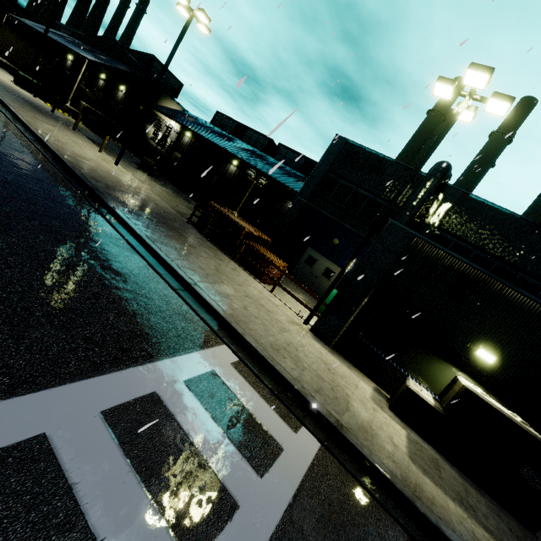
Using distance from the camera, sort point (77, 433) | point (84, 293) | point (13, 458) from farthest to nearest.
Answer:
point (84, 293), point (77, 433), point (13, 458)

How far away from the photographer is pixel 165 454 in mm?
3303

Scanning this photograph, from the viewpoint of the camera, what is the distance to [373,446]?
18.8 feet

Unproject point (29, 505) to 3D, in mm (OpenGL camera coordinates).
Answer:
(-2023, -1966, -2268)

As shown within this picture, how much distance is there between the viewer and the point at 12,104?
14.8 meters

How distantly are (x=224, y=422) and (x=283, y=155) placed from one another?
33.1 metres

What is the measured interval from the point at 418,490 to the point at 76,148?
19581 mm

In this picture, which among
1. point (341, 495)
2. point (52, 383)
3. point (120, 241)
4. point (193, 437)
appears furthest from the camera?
point (120, 241)

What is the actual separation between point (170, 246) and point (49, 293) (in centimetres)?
508

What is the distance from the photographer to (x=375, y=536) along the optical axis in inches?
161

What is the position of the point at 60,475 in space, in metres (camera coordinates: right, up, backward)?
(-1.98, -1.93, -2.55)

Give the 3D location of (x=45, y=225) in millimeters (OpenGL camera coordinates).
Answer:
(-5273, 1059, -6332)

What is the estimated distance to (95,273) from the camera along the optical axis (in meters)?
5.80

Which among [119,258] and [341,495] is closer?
[341,495]

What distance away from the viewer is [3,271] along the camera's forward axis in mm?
4344

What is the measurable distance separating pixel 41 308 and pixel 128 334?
4.22ft

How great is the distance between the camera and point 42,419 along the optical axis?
2.87 meters

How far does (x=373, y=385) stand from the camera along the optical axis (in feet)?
30.1

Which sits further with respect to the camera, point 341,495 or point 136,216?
point 136,216

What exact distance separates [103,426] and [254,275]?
9.77 meters

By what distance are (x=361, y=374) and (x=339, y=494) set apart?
5.51 m

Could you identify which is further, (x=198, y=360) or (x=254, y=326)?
(x=254, y=326)

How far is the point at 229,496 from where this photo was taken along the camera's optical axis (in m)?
3.31
